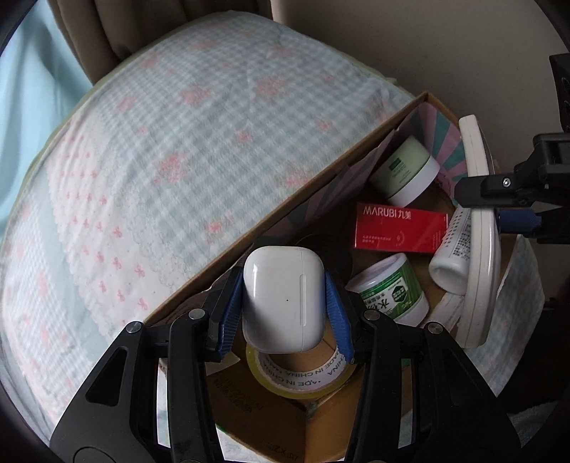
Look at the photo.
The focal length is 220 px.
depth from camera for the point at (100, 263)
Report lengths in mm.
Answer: About 208 millimetres.
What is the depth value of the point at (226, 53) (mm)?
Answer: About 293 millimetres.
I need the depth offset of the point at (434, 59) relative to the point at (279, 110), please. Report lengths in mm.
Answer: About 41 millimetres.
